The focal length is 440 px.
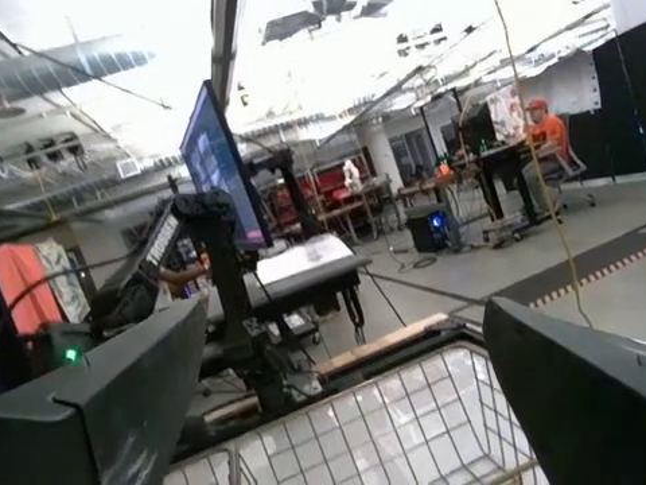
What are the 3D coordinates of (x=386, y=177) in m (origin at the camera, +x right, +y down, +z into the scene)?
(0.737, -0.760, 5.097)

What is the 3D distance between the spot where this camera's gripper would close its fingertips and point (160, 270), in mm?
515

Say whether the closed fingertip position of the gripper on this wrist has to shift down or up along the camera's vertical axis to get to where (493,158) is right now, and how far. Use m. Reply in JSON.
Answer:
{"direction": "up", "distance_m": 0.823}

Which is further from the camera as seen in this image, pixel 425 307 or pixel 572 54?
pixel 572 54

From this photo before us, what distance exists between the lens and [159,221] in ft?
2.087

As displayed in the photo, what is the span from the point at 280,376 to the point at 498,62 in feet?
17.672

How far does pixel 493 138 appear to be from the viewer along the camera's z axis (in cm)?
428.2

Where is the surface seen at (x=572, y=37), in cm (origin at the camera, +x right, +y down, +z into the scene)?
(267.5, -220.6, 473.7)

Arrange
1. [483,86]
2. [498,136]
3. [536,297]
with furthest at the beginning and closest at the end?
[483,86] → [498,136] → [536,297]

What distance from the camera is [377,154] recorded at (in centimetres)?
508.9

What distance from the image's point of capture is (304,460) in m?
0.604

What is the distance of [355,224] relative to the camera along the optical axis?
5.255m

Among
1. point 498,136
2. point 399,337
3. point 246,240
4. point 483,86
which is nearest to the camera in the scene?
point 399,337

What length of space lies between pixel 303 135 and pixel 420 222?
1628mm

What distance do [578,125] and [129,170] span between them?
5.013 metres

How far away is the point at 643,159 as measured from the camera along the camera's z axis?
14.977 ft

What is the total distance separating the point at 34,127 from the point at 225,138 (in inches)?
169.18

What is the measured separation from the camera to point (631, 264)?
2913mm

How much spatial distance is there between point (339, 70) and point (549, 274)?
3.022m

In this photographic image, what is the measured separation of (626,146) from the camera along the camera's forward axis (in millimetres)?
4641

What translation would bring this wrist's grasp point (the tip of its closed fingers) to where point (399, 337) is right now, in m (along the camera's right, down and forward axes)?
(0.148, 0.175, 0.782)

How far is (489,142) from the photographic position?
169.50 inches

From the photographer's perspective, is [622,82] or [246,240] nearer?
[246,240]

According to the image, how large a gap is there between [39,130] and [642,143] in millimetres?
6180

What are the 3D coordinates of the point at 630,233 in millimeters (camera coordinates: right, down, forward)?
(2373, -67, 3422)

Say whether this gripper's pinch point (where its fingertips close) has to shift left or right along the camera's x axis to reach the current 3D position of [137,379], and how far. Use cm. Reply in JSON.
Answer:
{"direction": "left", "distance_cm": 3.7}

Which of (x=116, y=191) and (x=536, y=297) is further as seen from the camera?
(x=116, y=191)
